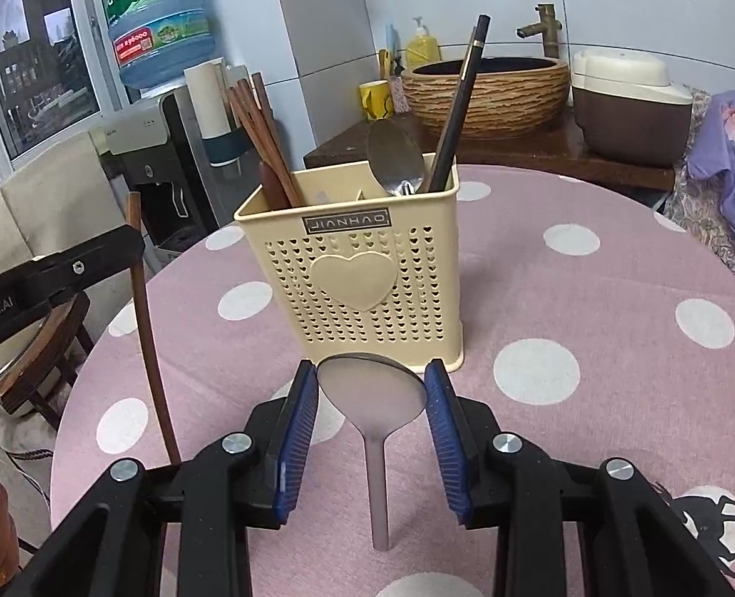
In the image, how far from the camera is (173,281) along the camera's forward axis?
1.654 ft

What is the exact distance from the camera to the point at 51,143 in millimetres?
713

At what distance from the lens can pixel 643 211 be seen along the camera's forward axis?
41.0 centimetres

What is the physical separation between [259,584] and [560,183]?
23.29 inches

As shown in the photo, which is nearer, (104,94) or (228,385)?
(228,385)

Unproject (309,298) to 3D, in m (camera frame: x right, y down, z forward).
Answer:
(-0.041, 0.000, 0.270)

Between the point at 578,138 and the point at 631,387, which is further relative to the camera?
the point at 578,138

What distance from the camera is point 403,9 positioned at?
0.892 meters

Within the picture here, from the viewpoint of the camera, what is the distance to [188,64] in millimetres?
716

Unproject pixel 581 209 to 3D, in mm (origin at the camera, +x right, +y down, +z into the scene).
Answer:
(282, -113, 441)

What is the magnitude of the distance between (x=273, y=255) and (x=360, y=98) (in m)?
0.926

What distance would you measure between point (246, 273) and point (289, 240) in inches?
10.32

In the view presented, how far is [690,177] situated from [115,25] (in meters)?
1.239

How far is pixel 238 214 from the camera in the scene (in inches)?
9.32

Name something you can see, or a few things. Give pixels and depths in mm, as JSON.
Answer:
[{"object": "rice cooker", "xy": [629, 114], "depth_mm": 450}, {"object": "round table", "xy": [620, 402], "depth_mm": 234}, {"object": "metal spoon", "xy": [373, 388], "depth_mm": 121}, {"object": "holder", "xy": [370, 281], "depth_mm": 249}]

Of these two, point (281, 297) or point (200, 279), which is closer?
point (281, 297)

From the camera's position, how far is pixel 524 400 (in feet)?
0.856

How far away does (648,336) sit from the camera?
269 mm
